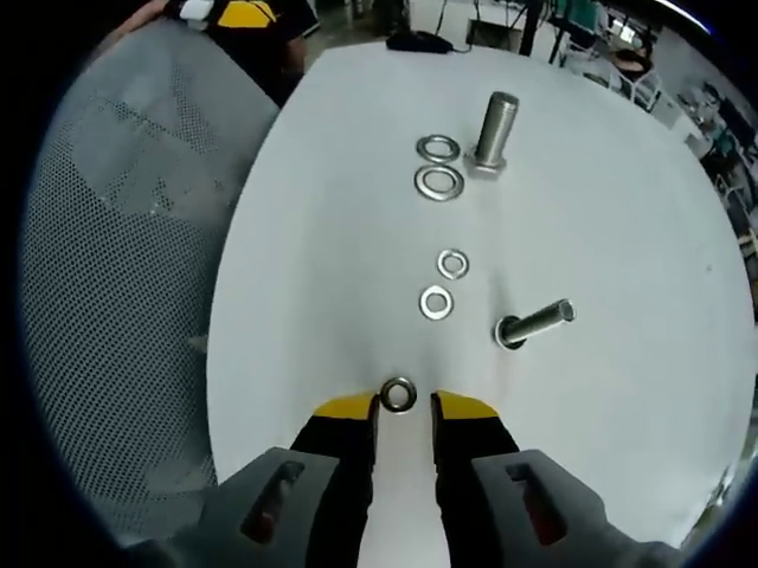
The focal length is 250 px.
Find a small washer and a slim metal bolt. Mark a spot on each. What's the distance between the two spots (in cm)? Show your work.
Small washer: at (435, 290), depth ≈ 14.3 cm
Slim metal bolt: at (514, 330), depth ≈ 11.5 cm
Difference in the image plane ≈ 4.2 cm
Depth difference = 14.3 - 11.5 = 2.8 cm
Straight-line distance = √(difference in the image plane² + depth difference²) = √(4.2² + 2.8²) = 5.0 cm
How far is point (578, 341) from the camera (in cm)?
12.9
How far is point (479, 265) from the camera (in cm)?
14.8
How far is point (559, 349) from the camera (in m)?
0.128
